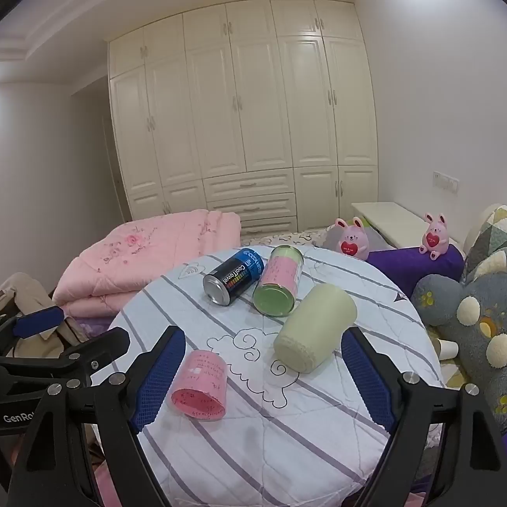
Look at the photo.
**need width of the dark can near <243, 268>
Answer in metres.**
0.062 m.

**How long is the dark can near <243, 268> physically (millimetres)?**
122 mm.

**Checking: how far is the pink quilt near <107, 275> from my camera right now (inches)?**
35.0 in.

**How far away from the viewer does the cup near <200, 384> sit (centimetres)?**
21.2 cm.

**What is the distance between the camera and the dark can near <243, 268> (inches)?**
16.8 in.

